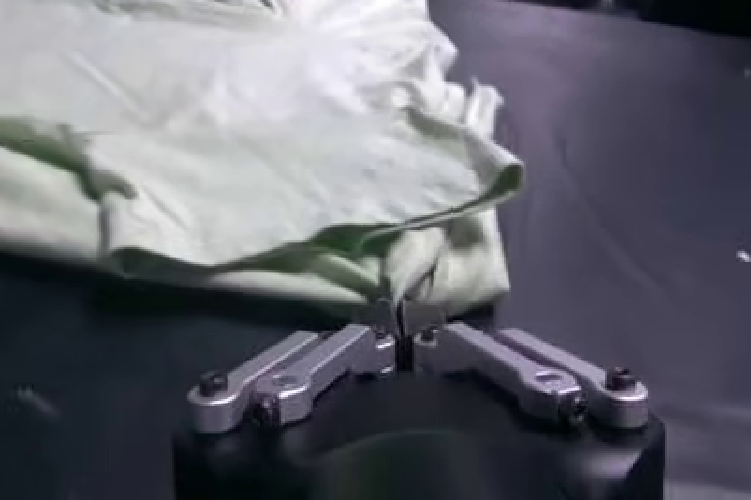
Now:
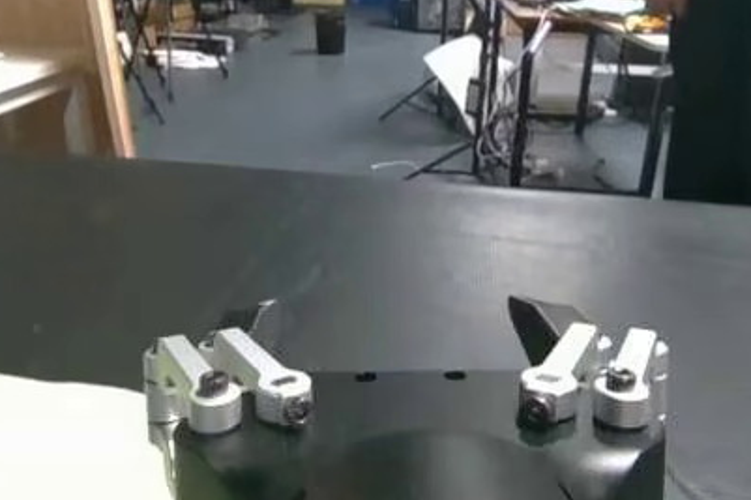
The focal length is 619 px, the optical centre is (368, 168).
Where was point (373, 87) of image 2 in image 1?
out of view
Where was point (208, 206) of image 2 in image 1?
out of view
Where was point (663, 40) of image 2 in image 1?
out of view
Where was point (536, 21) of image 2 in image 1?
out of view
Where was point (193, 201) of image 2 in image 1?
out of view
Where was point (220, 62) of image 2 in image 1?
out of view
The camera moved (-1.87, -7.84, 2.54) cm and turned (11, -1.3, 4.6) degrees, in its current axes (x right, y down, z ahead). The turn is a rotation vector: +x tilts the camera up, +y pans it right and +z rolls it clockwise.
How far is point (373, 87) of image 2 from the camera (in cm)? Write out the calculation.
Same point in image 1: out of view, so can't triangulate
Depth ≈ 425.7 cm
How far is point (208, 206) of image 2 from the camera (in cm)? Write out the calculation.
Same point in image 1: out of view, so can't triangulate
Depth ≈ 56.0 cm
